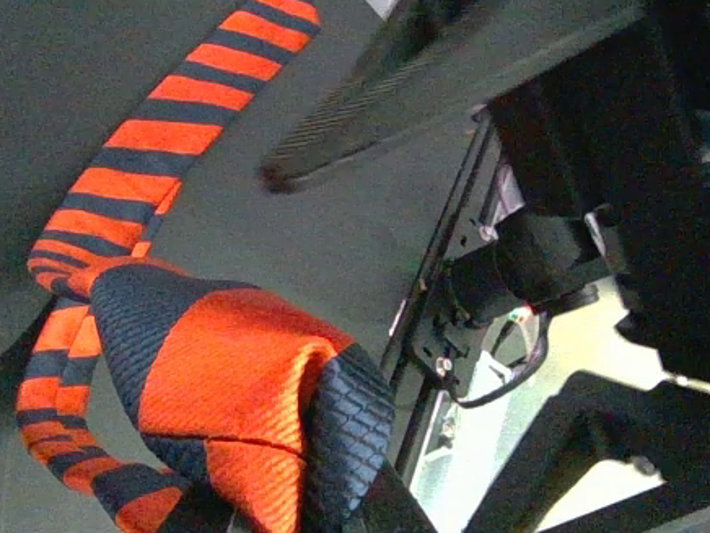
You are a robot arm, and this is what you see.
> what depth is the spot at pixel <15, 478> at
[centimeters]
30.5 cm
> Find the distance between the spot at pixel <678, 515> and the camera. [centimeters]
13.5 cm
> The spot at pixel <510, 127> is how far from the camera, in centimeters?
16.8 cm
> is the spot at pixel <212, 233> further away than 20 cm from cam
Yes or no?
yes
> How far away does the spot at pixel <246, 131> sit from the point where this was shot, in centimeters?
50.6 cm
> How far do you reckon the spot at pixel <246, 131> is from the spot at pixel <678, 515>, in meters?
0.431 m
